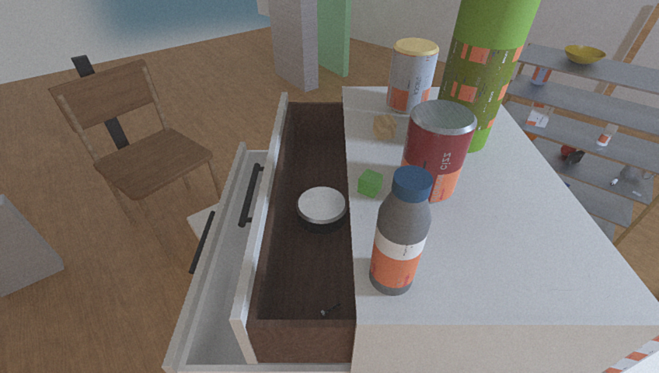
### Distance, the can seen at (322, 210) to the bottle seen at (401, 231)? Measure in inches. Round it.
about 11 inches

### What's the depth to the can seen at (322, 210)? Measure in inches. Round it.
about 21 inches

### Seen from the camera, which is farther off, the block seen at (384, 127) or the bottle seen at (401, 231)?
the block

